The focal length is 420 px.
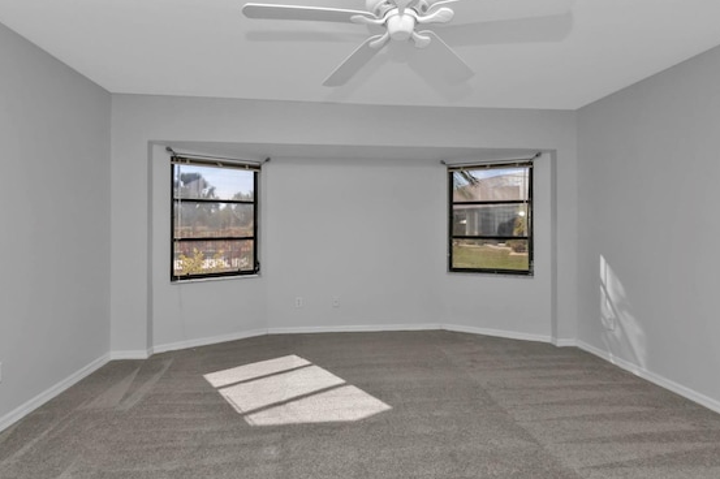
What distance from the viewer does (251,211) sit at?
4.84 metres

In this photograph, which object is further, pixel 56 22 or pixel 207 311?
pixel 207 311

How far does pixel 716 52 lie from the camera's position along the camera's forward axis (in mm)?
2770

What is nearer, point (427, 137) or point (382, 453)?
point (382, 453)

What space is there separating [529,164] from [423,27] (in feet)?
9.44

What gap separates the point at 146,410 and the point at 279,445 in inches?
42.6

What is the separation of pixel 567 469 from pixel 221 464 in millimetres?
1799

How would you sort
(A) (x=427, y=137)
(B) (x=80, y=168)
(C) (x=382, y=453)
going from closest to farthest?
(C) (x=382, y=453)
(B) (x=80, y=168)
(A) (x=427, y=137)

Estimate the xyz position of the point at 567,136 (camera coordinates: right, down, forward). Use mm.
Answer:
(2160, -1082, 4312)

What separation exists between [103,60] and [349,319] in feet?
11.5

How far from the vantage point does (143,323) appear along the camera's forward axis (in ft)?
13.0

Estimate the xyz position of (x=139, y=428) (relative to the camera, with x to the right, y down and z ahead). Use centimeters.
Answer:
(-136, 117, 261)

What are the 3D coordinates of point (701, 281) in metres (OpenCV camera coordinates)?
(2.43, 0.30, 2.97)

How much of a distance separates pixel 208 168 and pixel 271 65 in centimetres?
179

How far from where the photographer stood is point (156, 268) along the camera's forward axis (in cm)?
414

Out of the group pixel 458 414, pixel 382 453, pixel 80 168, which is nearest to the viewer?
pixel 382 453

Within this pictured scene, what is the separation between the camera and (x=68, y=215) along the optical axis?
322 cm

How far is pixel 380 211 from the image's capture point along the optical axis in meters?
5.02

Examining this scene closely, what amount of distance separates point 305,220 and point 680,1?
3.76 metres

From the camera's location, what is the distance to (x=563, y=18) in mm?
2432

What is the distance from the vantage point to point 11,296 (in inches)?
104

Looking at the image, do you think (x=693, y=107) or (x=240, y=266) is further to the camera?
(x=240, y=266)

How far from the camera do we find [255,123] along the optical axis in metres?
4.00
